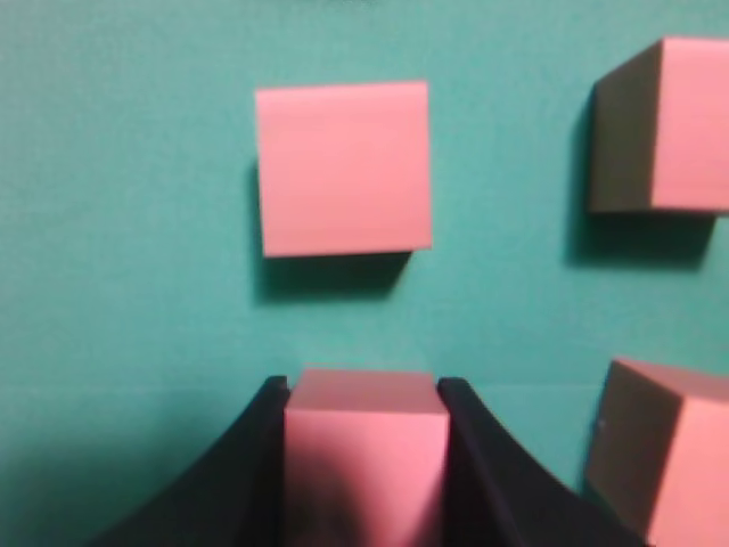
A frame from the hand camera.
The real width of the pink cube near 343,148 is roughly 3 cm.
